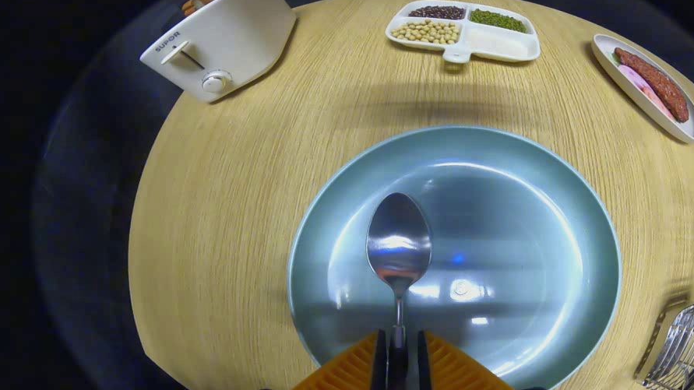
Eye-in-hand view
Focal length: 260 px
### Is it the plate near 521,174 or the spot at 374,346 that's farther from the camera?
the plate near 521,174

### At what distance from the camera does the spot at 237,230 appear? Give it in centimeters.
21.3 centimeters

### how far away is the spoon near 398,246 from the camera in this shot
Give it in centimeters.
14.7 centimeters

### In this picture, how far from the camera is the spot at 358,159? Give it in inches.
5.9 inches

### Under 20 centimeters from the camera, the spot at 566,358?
yes

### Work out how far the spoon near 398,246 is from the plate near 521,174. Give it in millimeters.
94 millimeters

